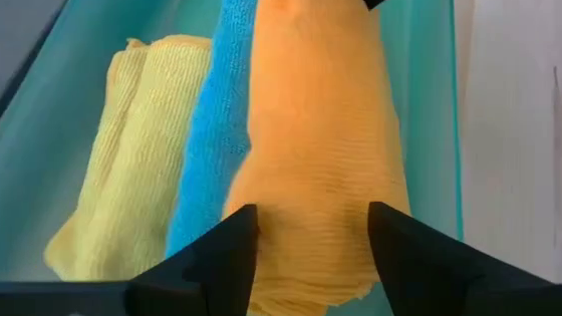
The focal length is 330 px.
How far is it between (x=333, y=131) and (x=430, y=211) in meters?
0.074

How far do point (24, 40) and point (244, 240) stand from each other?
1.815m

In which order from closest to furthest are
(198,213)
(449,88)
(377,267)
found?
(377,267) < (198,213) < (449,88)

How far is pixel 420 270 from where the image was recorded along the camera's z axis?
0.072 m

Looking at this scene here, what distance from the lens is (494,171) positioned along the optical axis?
161 millimetres

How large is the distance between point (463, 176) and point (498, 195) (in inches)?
0.69

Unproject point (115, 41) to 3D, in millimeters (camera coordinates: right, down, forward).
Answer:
(-113, -80, 222)

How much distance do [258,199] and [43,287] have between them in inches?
3.13

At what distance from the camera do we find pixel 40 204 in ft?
0.626

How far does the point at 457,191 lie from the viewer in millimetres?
160

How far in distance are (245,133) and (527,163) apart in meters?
0.140

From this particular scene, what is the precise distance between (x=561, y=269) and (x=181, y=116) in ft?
0.619

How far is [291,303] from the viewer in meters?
0.112

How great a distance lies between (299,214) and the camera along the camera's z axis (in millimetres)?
110

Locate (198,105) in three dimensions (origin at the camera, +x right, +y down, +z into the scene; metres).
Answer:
(-0.040, -0.025, 0.157)

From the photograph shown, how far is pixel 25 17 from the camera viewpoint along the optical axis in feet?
4.838

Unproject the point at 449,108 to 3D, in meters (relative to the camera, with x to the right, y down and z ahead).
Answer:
(0.092, -0.027, 0.178)

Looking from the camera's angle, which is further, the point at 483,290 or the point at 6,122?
the point at 6,122

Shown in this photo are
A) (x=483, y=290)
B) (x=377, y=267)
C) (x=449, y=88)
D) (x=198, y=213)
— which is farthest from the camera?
(x=449, y=88)

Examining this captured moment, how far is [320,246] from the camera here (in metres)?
0.108

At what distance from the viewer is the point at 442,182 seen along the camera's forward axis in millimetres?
163

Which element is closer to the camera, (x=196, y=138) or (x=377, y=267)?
(x=377, y=267)
